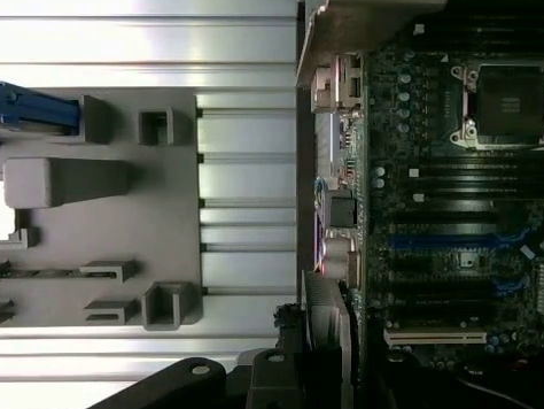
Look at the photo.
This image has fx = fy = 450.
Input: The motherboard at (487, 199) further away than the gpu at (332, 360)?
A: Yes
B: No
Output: A: Yes
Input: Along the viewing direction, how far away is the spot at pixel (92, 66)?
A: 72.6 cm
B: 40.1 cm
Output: B: 40.1 cm
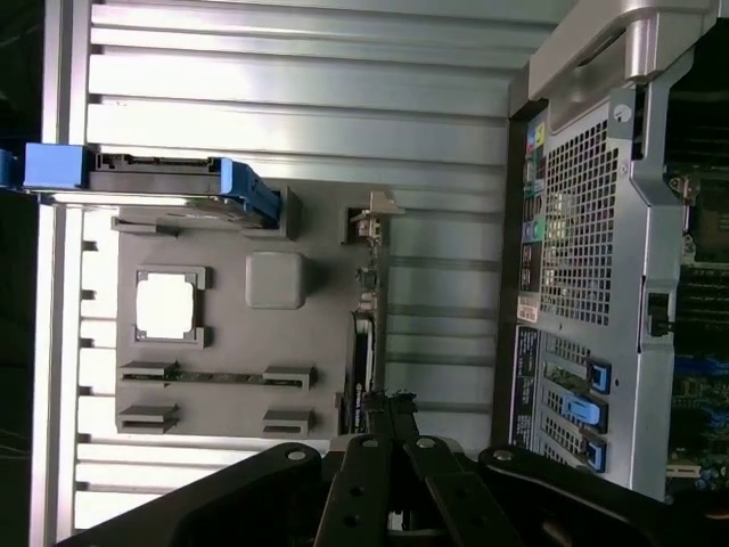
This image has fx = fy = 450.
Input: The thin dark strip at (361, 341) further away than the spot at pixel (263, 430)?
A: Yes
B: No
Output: B: No
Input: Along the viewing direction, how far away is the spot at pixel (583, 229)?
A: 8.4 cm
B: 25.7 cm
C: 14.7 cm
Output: B: 25.7 cm
